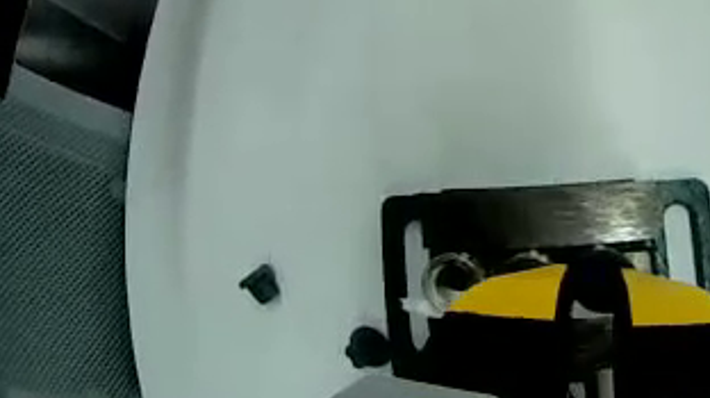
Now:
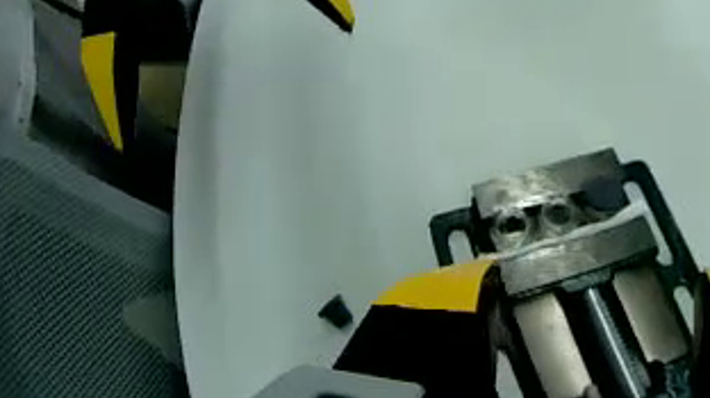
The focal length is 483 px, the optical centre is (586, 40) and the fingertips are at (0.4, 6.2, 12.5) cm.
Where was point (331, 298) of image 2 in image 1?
[258, 267]
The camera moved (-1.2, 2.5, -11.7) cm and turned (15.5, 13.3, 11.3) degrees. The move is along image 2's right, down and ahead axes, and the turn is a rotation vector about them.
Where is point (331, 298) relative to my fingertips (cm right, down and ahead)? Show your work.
Match in image 1: (258, 267)
Lens distortion: too large to triangulate
Depth by eye ≈ 21.2 cm
Right of the camera ≈ -14.1 cm
Down from the camera ≈ 14.3 cm
From the fingertips = (right, down, depth) - fingertips = (-14.1, 14.3, 21.2) - (0.4, 6.2, 12.5) = (-14.5, 8.1, 8.7) cm
Between the fingers? no
